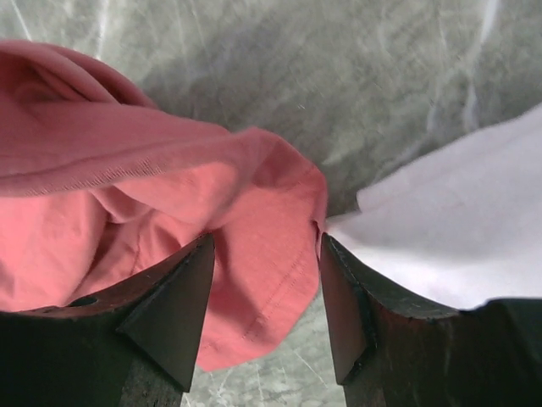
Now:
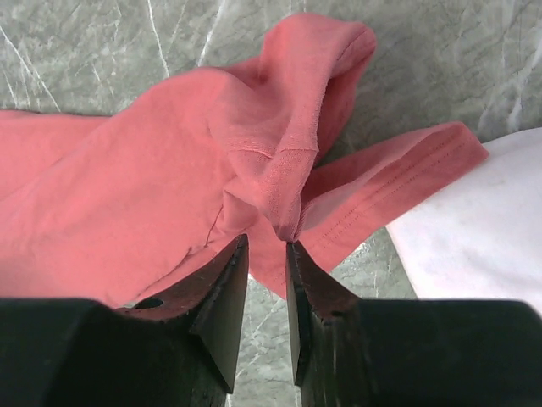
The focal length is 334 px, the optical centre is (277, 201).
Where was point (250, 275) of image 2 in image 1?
hidden
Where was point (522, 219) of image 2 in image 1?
[496, 246]
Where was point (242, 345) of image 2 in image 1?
[210, 404]
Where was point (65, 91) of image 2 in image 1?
out of view
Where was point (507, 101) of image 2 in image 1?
[457, 91]
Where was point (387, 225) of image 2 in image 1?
hidden
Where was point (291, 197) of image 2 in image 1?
moved
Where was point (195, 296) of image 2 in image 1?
on the gripper
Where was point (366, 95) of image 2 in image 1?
[285, 107]
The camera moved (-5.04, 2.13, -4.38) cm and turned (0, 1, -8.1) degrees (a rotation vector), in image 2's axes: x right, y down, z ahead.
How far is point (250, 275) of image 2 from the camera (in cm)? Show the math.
In image 1: hidden, so can't triangulate
Depth by eye ≈ 29.1 cm
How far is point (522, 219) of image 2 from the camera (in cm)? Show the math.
In image 1: (496, 246)
Lens distortion: small
With the camera's turn undone = (496, 246) rotated by (0, -1, 8.1) degrees = (479, 275)
Parallax in y = 275 - 219 = 56 px
Pixels from centre = 275 - 201 = 74 px
Depth = (focal length × move down - pixels from centre × move ahead) / parallax = (334 × 2.13 - 74 × (-4.38)) / 56 = (711.42 - (-324.12)) / 56 = 1035.54 / 56 = 18.5 cm
